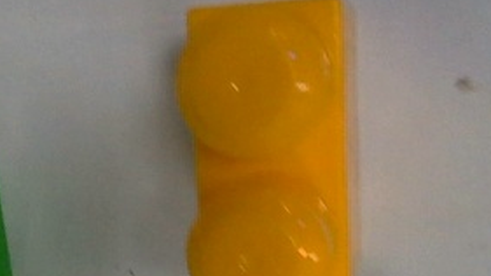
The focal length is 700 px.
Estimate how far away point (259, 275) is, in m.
0.135
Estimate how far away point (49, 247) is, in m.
0.213
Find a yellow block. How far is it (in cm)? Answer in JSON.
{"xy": [262, 67], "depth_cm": 12.8}
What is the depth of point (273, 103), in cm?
12.8
